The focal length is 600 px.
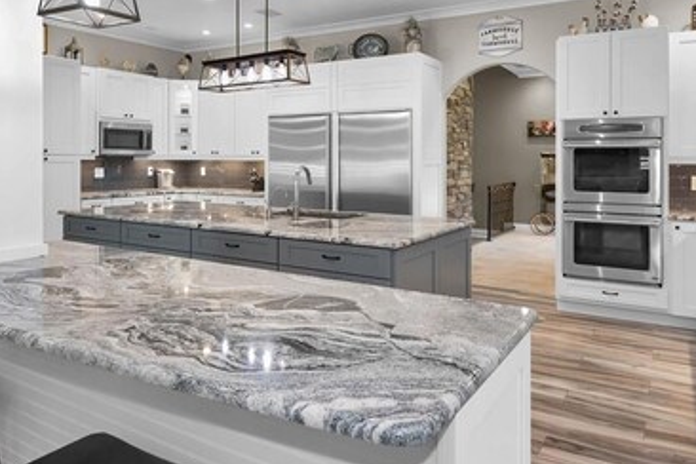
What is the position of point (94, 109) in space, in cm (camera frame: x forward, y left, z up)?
(646, 277, 134)

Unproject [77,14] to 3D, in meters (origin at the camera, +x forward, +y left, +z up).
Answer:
(2.06, 0.95, 0.76)

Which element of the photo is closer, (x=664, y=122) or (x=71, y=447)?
(x=71, y=447)

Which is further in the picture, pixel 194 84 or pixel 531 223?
pixel 531 223

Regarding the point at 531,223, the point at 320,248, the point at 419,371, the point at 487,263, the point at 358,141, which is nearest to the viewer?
the point at 419,371

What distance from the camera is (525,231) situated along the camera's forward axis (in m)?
10.9

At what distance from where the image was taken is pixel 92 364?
1.36m

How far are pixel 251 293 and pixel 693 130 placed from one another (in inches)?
163

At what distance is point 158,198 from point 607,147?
5157 mm

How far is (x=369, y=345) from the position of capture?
4.63ft

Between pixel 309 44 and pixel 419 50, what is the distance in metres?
1.65

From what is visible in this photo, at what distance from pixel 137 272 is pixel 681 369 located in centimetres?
328

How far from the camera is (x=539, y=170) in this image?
10991mm

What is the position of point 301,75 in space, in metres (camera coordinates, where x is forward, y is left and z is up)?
(4.26, 0.33, 1.13)

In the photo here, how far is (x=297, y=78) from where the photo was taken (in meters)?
4.17

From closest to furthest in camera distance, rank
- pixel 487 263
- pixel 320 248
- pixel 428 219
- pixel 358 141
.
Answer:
1. pixel 320 248
2. pixel 428 219
3. pixel 358 141
4. pixel 487 263

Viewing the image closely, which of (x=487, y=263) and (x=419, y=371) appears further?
(x=487, y=263)

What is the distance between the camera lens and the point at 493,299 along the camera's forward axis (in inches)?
215

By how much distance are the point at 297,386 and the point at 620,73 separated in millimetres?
4378

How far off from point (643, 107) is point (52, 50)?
5.85m

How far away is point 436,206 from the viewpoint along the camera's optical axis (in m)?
6.33

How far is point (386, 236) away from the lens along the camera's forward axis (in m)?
3.31

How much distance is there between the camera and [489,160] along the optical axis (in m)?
11.5
